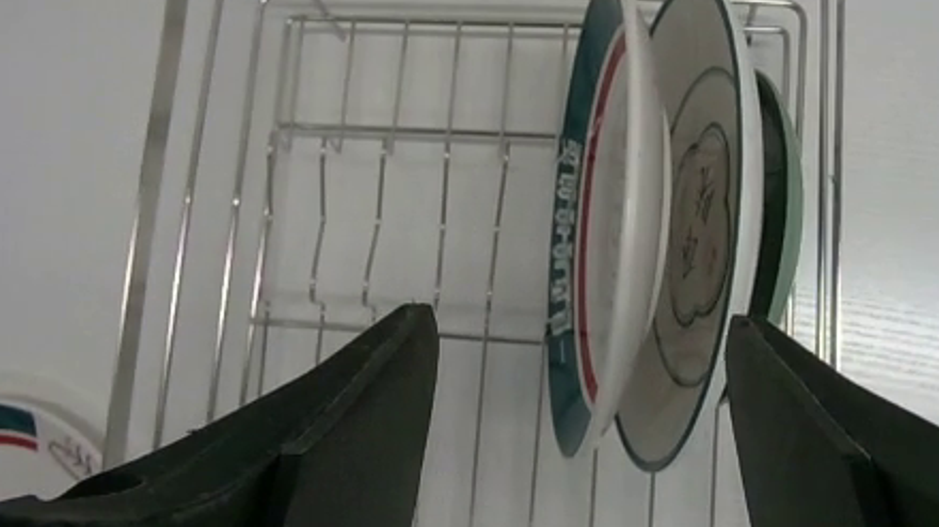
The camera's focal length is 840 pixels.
Decreasing the gripper's distance from the plate at column 613, row 321 requires a lateral move to the right.
In image coordinates, the rack at column 357, row 124 lies on the following side of the gripper: left.
In this shot, the vertical image direction of the plate at column 613, row 321 with respect to the rack at column 357, row 124 is down.
